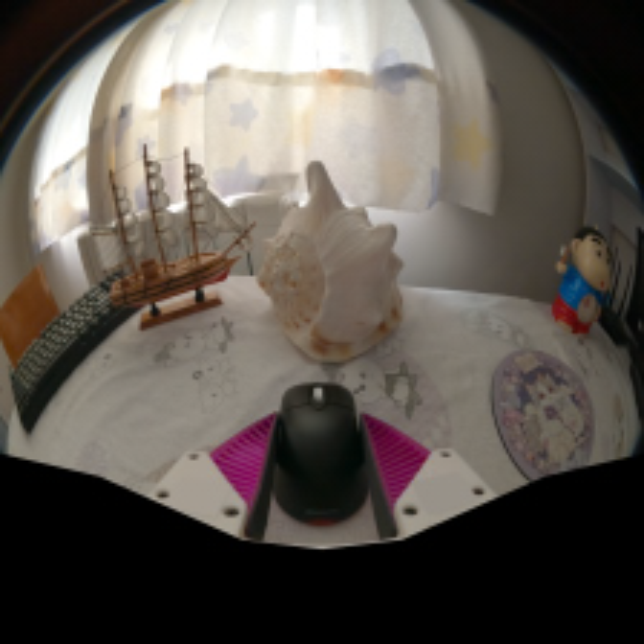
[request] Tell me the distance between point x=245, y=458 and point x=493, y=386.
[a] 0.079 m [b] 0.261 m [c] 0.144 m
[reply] [b]
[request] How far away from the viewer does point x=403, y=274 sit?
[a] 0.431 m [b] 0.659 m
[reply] [b]
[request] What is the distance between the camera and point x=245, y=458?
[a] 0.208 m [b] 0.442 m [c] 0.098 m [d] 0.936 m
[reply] [c]
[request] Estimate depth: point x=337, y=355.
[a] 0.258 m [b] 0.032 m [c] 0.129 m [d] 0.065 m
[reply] [a]
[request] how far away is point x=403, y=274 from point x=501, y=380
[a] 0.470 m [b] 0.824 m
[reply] [a]
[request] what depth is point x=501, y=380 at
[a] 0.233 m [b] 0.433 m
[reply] [a]
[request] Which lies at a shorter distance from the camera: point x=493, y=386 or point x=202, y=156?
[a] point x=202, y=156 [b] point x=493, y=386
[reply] [b]
